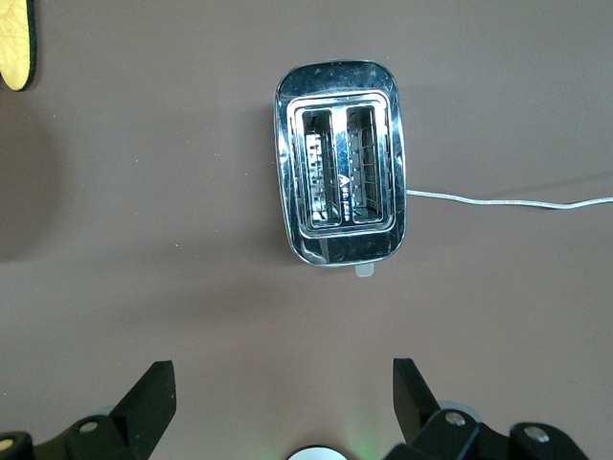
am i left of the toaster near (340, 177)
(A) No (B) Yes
B
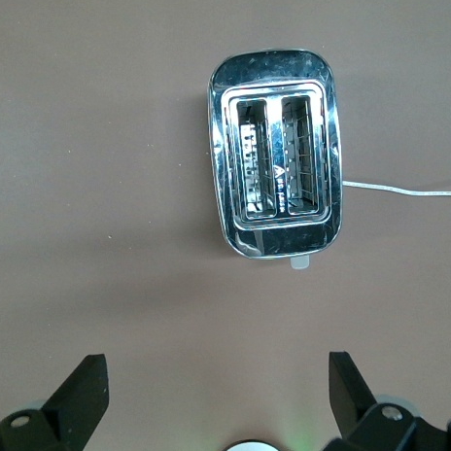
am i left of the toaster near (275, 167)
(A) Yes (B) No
A
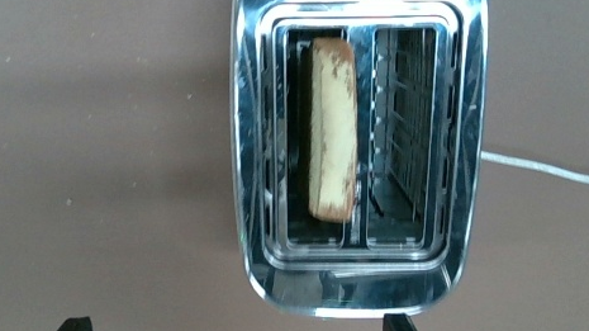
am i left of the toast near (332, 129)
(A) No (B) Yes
B
